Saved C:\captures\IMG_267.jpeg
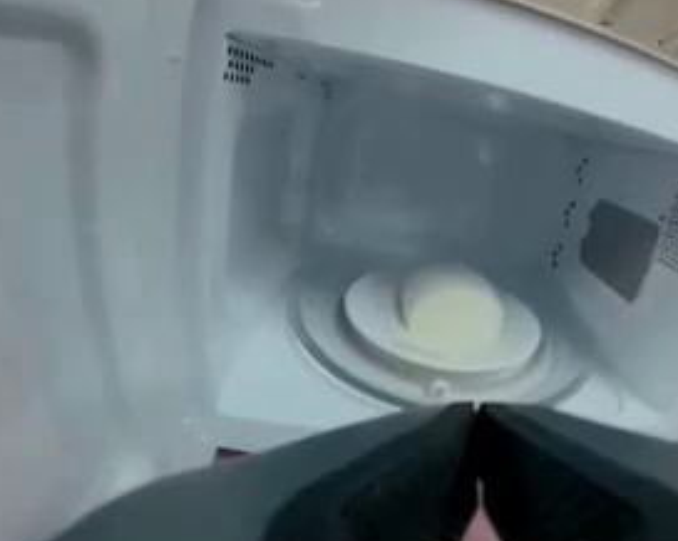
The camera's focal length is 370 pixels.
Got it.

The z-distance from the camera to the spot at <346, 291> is 13.4 in.
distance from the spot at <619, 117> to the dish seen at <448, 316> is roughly 7.3 in
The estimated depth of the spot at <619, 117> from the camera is 4.6 in.
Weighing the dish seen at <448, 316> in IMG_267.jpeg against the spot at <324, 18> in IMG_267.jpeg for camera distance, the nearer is the spot at <324, 18> in IMG_267.jpeg.
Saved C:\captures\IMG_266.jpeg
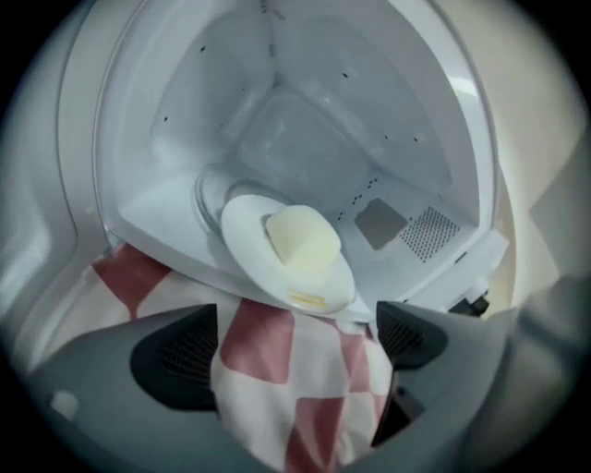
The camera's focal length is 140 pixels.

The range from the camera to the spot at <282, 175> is 11.9 in.
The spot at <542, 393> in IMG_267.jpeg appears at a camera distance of 9.1 in.
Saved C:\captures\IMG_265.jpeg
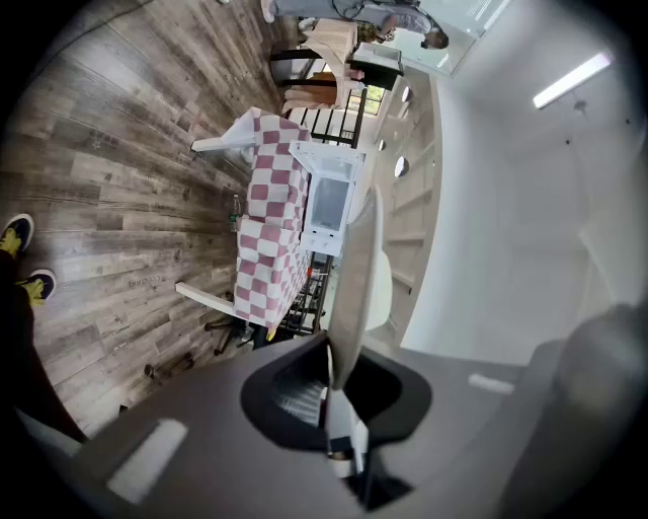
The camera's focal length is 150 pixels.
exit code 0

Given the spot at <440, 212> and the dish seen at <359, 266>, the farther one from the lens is the spot at <440, 212>.
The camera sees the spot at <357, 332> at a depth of 2.9 in.
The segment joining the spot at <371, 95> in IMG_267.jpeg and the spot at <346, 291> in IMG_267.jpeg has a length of 8.1 in.
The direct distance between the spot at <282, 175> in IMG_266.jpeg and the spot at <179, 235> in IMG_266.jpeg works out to 10.1 in.
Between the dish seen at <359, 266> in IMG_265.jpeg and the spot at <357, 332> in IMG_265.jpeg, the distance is 1.4 in.
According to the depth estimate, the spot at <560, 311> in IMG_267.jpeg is 13.0 in from the camera.
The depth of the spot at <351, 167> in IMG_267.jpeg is 16.0 in.
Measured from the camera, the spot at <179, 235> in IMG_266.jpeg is 3.7 in away.
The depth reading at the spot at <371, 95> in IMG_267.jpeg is 14.7 in.
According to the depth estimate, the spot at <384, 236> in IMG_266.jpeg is 8.5 in from the camera.
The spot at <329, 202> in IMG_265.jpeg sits 34.8 in from the camera.
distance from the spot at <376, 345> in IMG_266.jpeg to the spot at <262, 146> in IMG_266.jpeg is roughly 17.6 in
